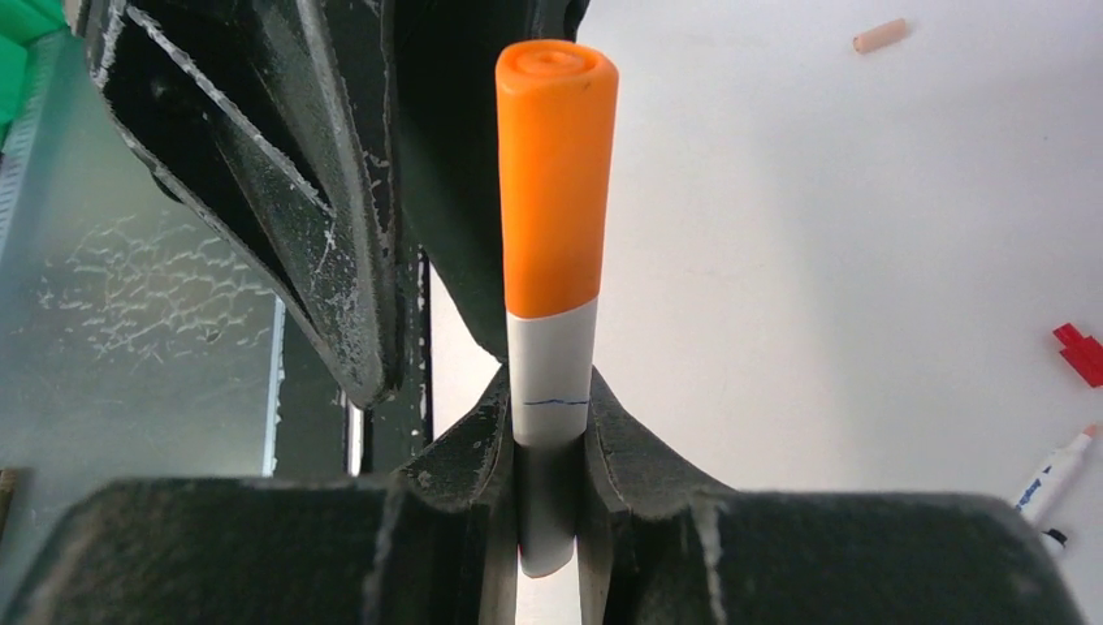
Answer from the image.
How wide does the orange cap at (554, 182) measure in centimetres? Answer in a sentence.

The breadth of the orange cap at (554, 182) is about 1.2 centimeters.

In terms of depth, which comes first from the camera: the counter at (847, 261) or the pen at (552, 378)? Answer in a sentence.

Of the counter at (847, 261) and the pen at (552, 378), nearest the camera position is the pen.

How long is the orange cap at (554, 182) at its longest point in centimetres? Answer in a sentence.

The longest visible dimension of the orange cap at (554, 182) is 3.2 centimeters.

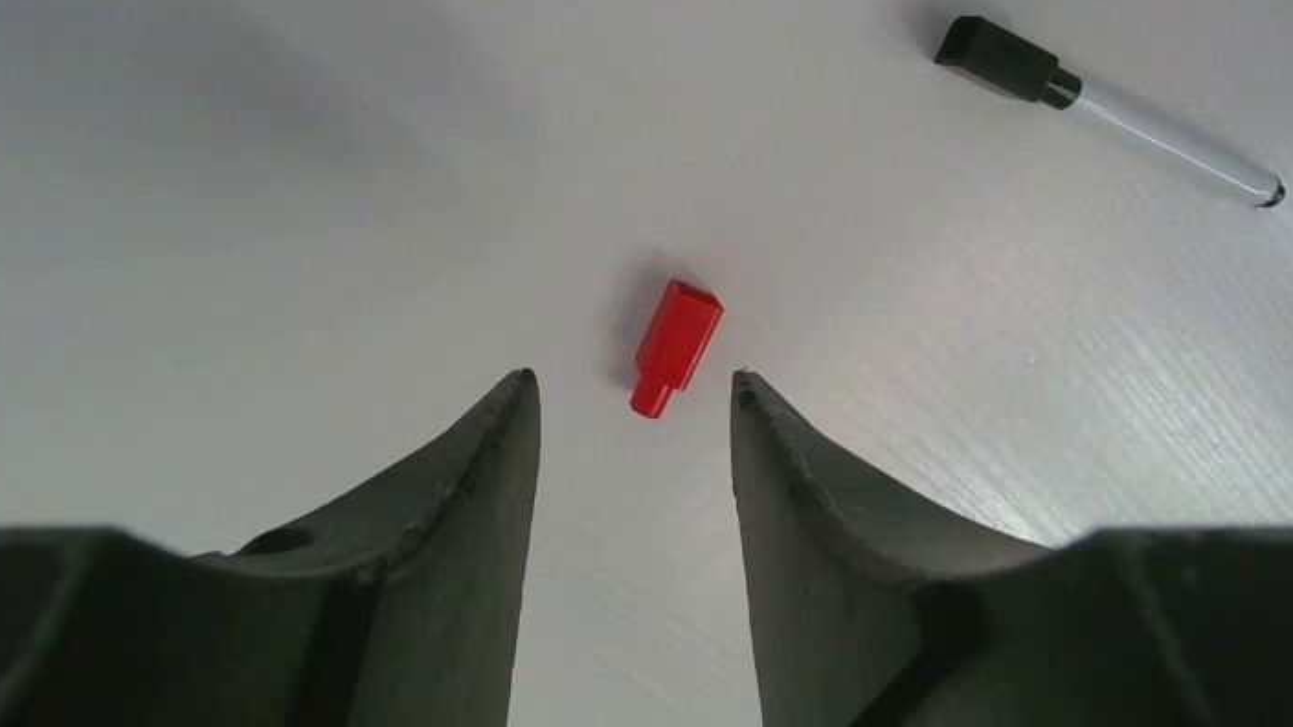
How wide does the loose red pen cap at (676, 346) measure in centimetres? Answer in a sentence.

The breadth of the loose red pen cap at (676, 346) is about 1.5 centimeters.

How long is the loose red pen cap at (676, 346) at its longest point in centimetres? Answer in a sentence.

The longest visible dimension of the loose red pen cap at (676, 346) is 3.6 centimeters.

